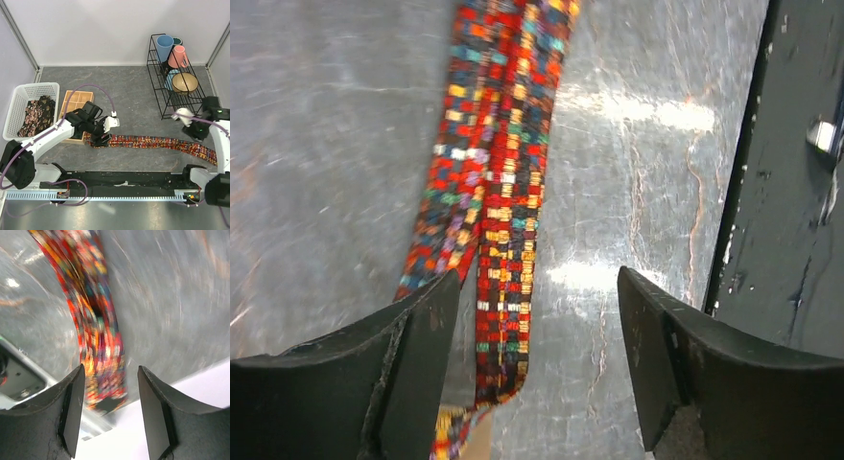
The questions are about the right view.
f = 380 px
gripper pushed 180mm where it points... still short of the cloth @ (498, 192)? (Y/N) N
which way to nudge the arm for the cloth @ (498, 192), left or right left
